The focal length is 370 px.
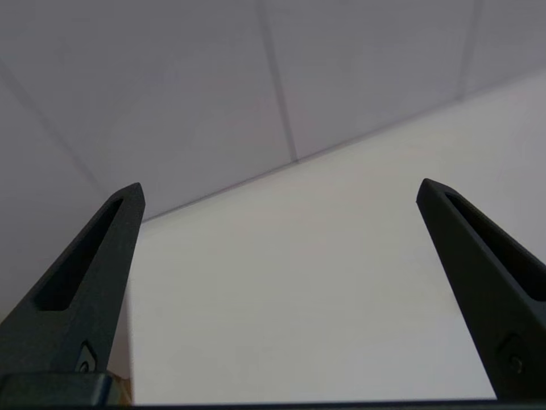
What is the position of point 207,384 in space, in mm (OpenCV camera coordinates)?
(-103, 282, 566)

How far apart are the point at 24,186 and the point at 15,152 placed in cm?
7.9

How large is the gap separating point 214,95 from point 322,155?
0.958 ft

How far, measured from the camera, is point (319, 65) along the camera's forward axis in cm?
67.6

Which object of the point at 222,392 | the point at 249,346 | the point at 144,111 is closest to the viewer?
the point at 222,392

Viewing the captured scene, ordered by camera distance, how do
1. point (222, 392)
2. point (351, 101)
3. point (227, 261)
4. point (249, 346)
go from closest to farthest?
point (222, 392), point (249, 346), point (227, 261), point (351, 101)

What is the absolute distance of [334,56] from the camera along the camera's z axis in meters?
0.672

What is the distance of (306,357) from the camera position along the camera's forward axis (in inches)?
22.15

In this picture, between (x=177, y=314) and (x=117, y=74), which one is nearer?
(x=117, y=74)

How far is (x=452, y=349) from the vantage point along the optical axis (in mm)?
529

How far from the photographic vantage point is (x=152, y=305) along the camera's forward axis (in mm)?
677

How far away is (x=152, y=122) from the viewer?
0.652m

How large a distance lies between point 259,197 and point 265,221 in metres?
0.068

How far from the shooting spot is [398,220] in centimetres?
68.3

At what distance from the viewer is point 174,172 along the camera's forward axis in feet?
2.443

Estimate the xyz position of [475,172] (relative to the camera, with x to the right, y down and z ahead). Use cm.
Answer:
(38.7, -6.3, 71.6)

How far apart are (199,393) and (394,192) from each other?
1.643ft

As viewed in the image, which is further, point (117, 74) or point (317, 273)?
point (317, 273)

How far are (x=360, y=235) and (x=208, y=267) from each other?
293 mm

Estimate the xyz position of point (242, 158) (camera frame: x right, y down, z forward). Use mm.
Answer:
(-66, -98, 776)

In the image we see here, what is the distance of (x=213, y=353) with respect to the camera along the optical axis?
594 mm

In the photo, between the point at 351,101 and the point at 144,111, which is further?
the point at 351,101

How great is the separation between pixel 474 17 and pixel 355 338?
63.0 cm
